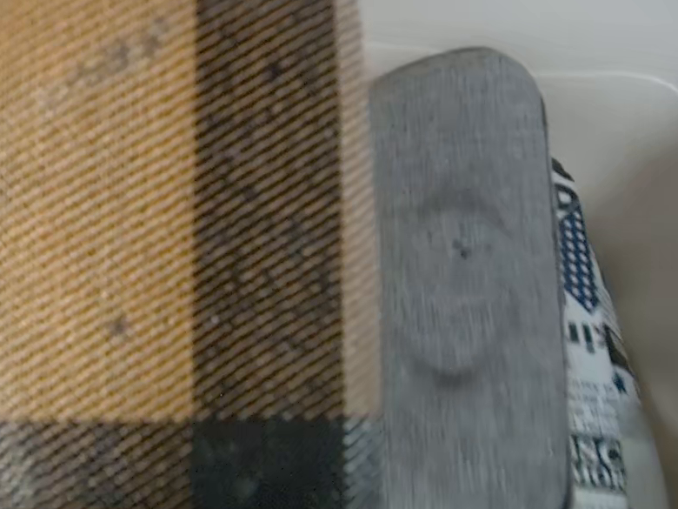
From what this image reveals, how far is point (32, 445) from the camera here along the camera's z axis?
5.5 centimetres

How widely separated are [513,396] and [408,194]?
0.07 m

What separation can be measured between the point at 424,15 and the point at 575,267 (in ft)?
0.33

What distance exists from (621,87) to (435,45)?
0.241 feet

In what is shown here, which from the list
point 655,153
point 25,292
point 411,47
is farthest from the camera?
point 655,153

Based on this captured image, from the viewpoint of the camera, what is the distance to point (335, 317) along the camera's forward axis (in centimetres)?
6.8

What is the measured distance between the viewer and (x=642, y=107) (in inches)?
10.72

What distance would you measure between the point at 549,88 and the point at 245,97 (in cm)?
22.2

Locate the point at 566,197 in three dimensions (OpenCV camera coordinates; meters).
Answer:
(0.079, -0.020, 0.257)

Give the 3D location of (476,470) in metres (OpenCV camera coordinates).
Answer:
(0.035, 0.056, 0.185)

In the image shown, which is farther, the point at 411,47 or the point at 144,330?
the point at 411,47

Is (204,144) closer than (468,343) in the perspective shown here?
Yes

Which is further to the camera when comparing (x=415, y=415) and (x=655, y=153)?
(x=655, y=153)

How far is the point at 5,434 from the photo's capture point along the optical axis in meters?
0.05

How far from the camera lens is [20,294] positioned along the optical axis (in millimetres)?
55

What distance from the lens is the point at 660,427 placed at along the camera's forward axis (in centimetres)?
29.4

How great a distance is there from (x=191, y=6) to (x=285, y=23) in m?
0.01

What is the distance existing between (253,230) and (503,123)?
174mm

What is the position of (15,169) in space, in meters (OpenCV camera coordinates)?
(-0.034, -0.008, 0.055)

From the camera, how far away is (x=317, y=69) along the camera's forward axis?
69mm

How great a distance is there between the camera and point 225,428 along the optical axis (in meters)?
0.06

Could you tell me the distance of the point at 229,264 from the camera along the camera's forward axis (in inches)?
2.45

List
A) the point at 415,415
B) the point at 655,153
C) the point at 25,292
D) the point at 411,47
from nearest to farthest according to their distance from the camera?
the point at 25,292 → the point at 415,415 → the point at 411,47 → the point at 655,153
